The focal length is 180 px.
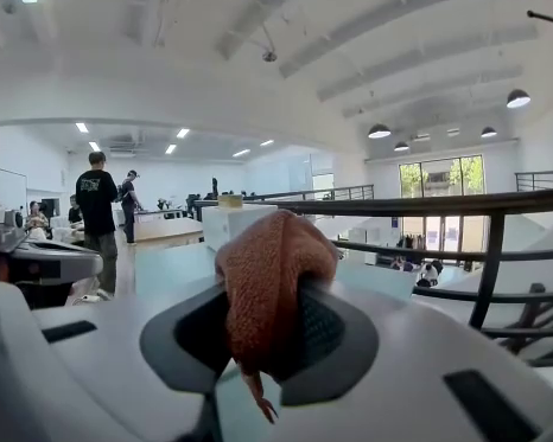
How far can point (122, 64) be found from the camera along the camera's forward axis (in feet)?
4.58

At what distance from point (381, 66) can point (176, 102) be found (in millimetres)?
4354

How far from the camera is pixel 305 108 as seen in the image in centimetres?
404.8

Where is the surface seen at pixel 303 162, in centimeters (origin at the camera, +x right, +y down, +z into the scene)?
(89.3, -187.6, 561.6)

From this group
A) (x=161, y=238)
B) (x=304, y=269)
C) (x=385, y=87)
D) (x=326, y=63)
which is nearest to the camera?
(x=304, y=269)

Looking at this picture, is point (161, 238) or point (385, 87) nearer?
point (161, 238)

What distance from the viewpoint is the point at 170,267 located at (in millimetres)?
814

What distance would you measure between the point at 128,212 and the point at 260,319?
16.116 feet

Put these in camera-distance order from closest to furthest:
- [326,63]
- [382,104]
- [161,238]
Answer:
[161,238] < [326,63] < [382,104]

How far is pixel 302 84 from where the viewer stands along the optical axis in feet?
12.26

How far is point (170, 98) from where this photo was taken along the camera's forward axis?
2.01m

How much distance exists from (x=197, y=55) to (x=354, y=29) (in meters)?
2.81

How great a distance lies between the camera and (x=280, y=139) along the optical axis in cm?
381.7

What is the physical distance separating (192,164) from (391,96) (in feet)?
20.77

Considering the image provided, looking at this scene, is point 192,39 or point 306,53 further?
point 306,53

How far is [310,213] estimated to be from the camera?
3.505 ft

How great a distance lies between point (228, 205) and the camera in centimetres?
101.3

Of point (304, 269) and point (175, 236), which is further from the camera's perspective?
point (175, 236)

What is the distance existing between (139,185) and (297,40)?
5525 millimetres

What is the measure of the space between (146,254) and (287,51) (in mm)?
3982

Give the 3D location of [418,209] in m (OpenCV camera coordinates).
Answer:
(0.584, -0.027, 0.645)

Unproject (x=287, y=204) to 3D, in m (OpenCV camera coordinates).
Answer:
(0.075, -0.108, 1.183)

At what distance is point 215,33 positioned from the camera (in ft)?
5.92
